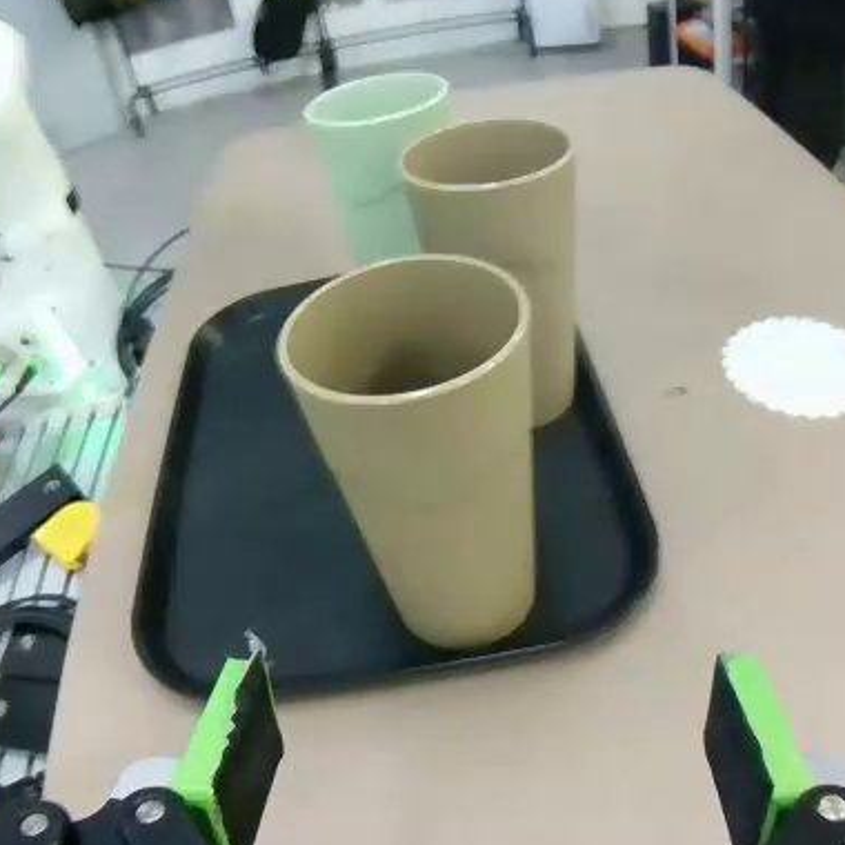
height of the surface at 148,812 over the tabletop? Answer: roughly 22.0 centimeters
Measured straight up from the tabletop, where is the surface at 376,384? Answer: roughly 11.4 centimeters
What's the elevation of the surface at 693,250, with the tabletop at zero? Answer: roughly 0.0 centimeters
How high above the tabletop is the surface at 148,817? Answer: roughly 22.0 centimeters
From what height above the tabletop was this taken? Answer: roughly 31.0 centimeters
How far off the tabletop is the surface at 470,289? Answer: roughly 14.9 centimeters
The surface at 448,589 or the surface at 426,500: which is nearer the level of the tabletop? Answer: the surface at 448,589
